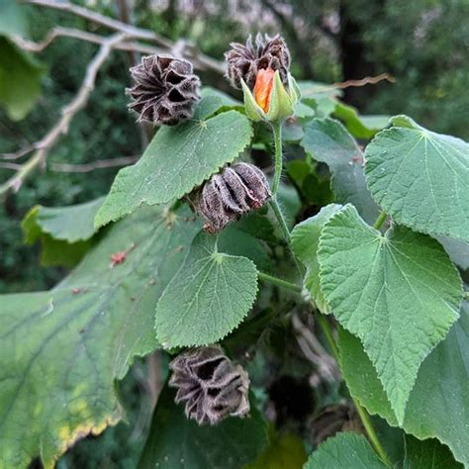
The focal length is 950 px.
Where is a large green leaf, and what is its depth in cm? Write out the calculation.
Position in the image: (389, 296)
Opposite edges: (349, 205), (403, 419)
Span in pixels = sqrt((403 - 349)**2 + (419 - 205)**2) = 221 px
True span ~ 4.5 cm
Depth = focal length * true span / span in pixels = 950 * 4.5 / 221 = 19.3 cm
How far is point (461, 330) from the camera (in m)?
0.213
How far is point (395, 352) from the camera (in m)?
0.185
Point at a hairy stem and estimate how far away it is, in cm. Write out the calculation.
Position in the image: (319, 316)
Opposite edges: (271, 126), (387, 464)
Span in pixels = sqrt((387 - 271)**2 + (464 - 126)**2) = 357 px
True span ~ 8.3 cm
Depth = focal length * true span / span in pixels = 950 * 8.3 / 357 = 22.1 cm
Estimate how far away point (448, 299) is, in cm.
19.5
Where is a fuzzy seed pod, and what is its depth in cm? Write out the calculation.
Position in the image: (210, 385)
Opposite edges: (176, 357), (245, 415)
Span in pixels = sqrt((245 - 176)**2 + (415 - 357)**2) = 90 px
True span ~ 2.0 cm
Depth = focal length * true span / span in pixels = 950 * 2.0 / 90 = 21.1 cm
